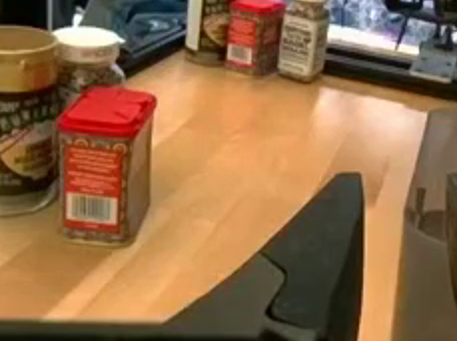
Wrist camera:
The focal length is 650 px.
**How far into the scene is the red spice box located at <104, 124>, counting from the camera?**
The depth of the red spice box located at <104, 124> is 38.0 cm.

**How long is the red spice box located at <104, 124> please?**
The longest measurement of the red spice box located at <104, 124> is around 9.7 cm.

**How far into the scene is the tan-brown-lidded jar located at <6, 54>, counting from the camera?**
The tan-brown-lidded jar located at <6, 54> sits 37.8 cm from the camera.

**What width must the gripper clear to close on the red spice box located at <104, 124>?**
The breadth of the red spice box located at <104, 124> is about 5.3 cm.

